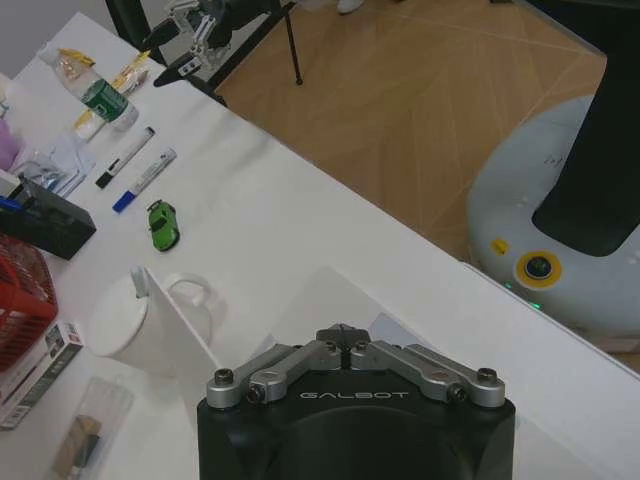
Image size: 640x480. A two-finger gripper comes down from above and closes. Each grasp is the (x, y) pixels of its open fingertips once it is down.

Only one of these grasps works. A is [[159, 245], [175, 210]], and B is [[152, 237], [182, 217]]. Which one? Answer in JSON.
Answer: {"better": "B", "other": "too_narrow"}

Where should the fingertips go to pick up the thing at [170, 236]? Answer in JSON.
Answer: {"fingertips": [[148, 241], [188, 217]]}

